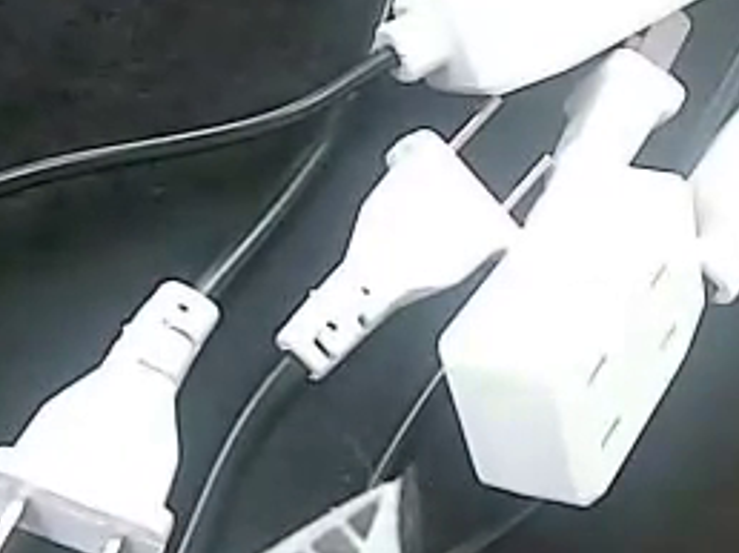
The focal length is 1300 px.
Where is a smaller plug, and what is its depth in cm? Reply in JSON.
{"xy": [393, 239], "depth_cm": 19.5}
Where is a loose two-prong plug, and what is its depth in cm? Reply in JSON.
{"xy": [93, 482], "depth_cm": 16.6}
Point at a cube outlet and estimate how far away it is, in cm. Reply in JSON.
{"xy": [574, 353], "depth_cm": 17.4}
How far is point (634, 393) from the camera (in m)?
0.188
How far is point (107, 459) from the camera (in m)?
0.169
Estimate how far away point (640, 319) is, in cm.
18.7
